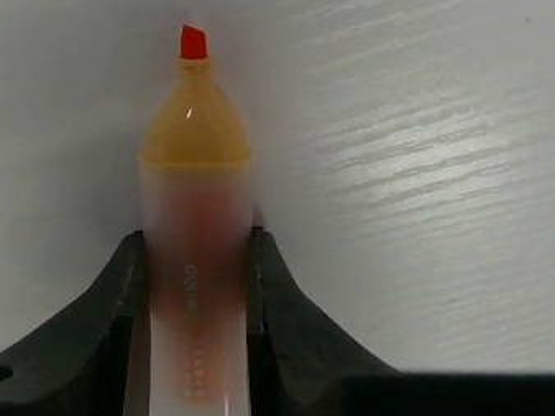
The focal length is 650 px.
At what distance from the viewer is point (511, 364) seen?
0.171 m

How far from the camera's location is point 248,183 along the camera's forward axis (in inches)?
5.40

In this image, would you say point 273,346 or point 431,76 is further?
point 431,76

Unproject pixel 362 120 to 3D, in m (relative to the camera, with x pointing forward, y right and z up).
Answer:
(0.140, 0.018, 0.019)

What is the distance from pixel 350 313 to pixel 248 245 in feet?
0.119

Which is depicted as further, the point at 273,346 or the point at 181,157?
the point at 181,157

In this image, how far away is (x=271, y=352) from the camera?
8.5 cm

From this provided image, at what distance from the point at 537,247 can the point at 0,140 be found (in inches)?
4.90

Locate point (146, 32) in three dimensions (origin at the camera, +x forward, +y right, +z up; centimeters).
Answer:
(12.8, -2.6, 3.6)

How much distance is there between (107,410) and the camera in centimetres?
8.9

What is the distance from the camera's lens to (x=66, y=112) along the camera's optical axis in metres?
0.134

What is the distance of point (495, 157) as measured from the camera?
0.480 feet

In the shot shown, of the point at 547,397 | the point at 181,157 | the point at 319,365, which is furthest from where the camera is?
the point at 181,157

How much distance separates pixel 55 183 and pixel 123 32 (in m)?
0.038

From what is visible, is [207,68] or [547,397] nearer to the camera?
[547,397]

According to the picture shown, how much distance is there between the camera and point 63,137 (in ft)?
0.446

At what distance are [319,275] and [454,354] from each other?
4.2 centimetres

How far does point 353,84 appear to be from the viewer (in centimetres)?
13.6

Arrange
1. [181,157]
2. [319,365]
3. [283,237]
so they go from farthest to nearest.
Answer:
[283,237], [181,157], [319,365]

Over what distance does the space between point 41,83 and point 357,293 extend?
8.7 cm

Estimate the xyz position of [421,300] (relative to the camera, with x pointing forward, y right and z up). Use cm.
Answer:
(16.1, 3.4, -2.2)

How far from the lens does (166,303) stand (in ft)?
0.468

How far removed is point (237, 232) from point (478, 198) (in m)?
0.056
